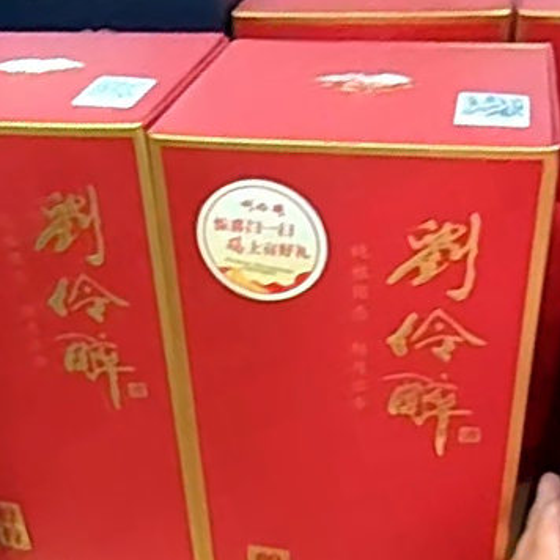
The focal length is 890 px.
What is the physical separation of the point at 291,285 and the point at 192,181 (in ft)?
0.180

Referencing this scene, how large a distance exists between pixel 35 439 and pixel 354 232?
0.210 m

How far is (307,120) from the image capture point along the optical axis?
1.095ft

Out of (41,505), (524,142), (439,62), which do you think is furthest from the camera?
(41,505)

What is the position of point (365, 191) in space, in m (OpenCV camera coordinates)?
(0.030, -0.031, 0.321)

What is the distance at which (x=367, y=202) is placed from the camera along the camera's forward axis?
1.061ft

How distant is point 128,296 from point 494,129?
163 mm

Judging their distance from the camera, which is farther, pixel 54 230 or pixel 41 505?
pixel 41 505

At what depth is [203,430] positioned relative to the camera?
40.0 centimetres

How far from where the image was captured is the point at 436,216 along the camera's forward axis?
0.323m

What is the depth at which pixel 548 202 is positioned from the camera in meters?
0.315

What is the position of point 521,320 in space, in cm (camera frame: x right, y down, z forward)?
(9.1, 1.5, 33.7)

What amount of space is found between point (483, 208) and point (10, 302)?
20.7 cm

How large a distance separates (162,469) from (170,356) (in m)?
0.072

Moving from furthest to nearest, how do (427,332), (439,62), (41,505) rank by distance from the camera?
(41,505), (439,62), (427,332)

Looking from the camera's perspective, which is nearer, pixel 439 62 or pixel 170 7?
pixel 439 62

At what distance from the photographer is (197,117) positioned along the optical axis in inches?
13.40

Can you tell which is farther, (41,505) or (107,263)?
(41,505)

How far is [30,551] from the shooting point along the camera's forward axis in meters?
0.480

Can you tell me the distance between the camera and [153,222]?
1.176 feet

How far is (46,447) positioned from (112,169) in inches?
6.47

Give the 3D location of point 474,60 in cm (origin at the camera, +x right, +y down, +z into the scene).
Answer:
(8.2, -9.2, 38.8)

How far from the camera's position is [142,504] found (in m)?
0.446
